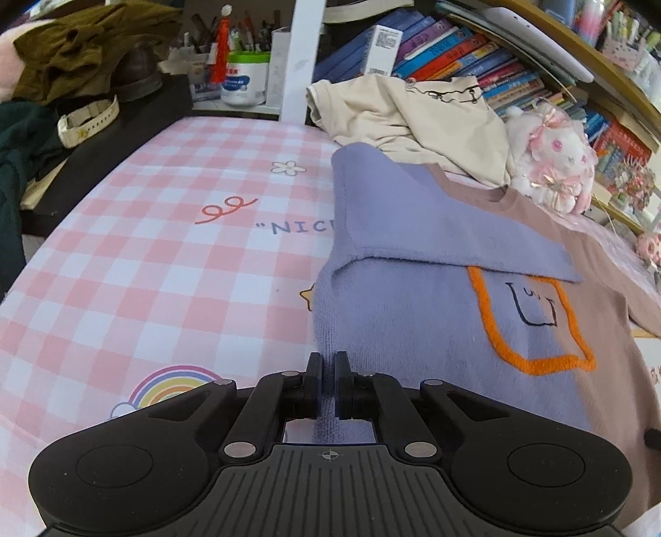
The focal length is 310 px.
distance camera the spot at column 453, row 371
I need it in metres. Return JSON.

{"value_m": 0.174}

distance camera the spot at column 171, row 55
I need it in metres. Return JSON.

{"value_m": 0.413}

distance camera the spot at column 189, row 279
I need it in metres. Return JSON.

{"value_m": 0.201}

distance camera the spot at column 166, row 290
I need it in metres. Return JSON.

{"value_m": 0.191}

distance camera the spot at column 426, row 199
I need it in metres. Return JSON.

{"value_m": 0.298}

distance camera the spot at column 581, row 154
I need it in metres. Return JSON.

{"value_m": 0.350}

